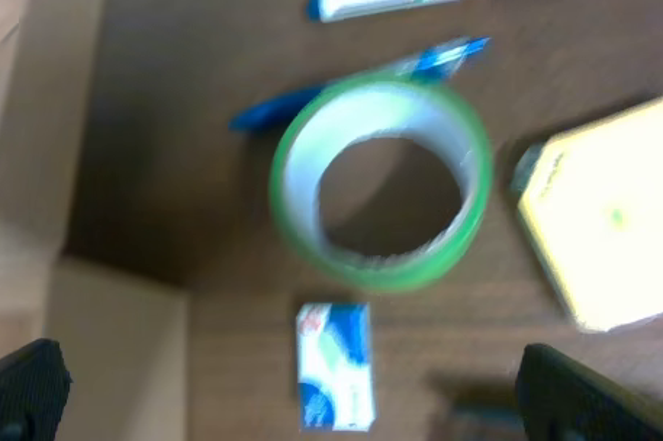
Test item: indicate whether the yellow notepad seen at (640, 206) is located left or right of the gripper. Right.
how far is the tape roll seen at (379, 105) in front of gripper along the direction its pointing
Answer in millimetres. 145 mm.
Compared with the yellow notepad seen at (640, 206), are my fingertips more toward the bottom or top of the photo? Bottom.
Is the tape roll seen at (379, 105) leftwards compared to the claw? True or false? False.
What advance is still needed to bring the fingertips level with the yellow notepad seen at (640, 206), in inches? 4.0 in.
